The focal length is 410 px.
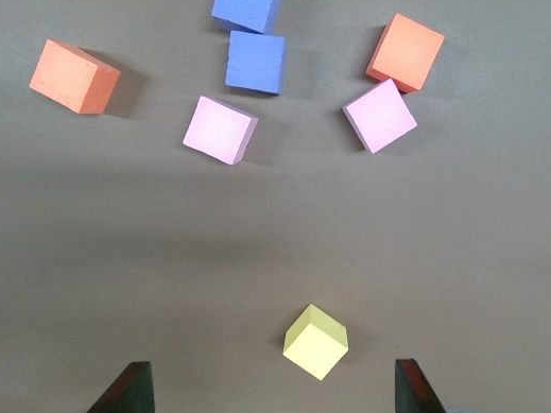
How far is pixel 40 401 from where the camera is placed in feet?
2.127

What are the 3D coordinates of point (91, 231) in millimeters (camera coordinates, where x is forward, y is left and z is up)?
(581, 252, -36)

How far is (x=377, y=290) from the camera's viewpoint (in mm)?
561

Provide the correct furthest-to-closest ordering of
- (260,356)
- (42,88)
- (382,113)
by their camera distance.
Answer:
(260,356)
(42,88)
(382,113)

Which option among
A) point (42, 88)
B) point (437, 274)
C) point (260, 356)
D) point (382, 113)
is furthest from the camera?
point (260, 356)

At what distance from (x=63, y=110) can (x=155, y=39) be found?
6.05 inches

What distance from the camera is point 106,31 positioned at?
0.524m

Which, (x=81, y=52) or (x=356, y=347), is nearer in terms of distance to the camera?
(x=81, y=52)

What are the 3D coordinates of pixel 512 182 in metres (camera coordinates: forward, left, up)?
(0.513, -0.308, 0.032)

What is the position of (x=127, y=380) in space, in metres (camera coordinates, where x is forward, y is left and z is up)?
(0.133, 0.047, -0.056)

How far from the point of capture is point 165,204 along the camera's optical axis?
56.3 centimetres

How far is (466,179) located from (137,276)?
0.467m

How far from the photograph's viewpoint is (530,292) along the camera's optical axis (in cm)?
54.1

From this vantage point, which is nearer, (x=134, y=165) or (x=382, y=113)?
(x=382, y=113)

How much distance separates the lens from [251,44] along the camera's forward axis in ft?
1.493

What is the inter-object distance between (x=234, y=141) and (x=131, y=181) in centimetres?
17.1

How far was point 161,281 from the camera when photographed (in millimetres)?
587

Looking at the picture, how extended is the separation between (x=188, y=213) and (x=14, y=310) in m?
0.305

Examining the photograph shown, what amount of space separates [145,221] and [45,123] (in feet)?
0.589

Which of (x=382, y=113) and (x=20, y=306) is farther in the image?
(x=20, y=306)

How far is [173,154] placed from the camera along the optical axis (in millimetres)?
549

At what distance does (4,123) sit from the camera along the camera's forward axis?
56.0cm

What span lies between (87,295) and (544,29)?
0.694 m
